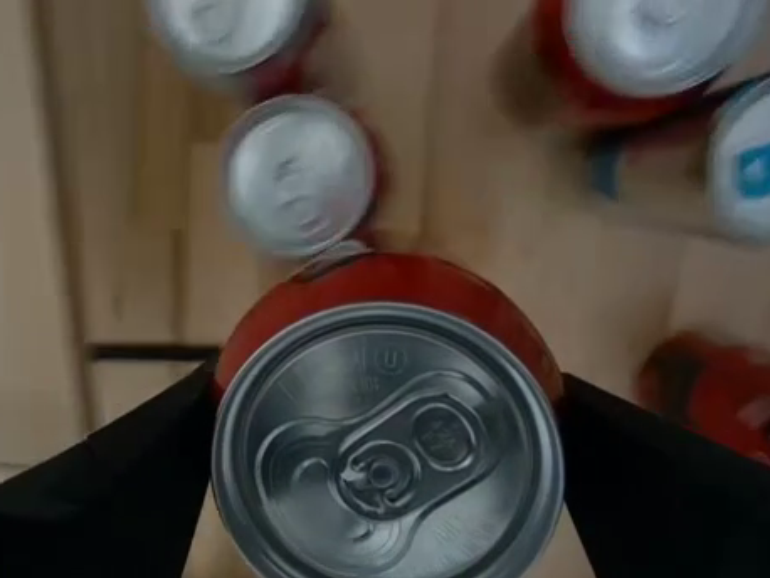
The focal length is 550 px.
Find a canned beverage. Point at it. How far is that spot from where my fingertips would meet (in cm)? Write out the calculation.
Where the fingertips would meet: at (380, 402), depth ≈ 11.0 cm
Canned beverage: at (387, 451), depth ≈ 8.1 cm
Forward = object depth − fingertip depth = 8.1 − 11.0 = -2.9 cm
Right of the fingertips ≈ -0.2 cm
Down from the fingertips ≈ 0.2 cm
Distance = √(forward² + right² + down²) = √((-2.9)² + (-0.2)² + 0.2²) = 2.9 cm
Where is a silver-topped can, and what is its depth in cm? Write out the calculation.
Location: (301, 160)
Opposite edges: (301, 96), (301, 256)
Span in the image = 256 − 96 = 160 px
Real span ≈ 5.4 cm
Depth = focal length × real span / span in the image = 550 × 5.4 / 160 = 18.6 cm
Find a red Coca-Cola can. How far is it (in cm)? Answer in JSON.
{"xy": [634, 56], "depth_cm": 16.4}
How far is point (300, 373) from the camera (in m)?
0.081
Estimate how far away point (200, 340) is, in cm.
33.2
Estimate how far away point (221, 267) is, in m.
0.322
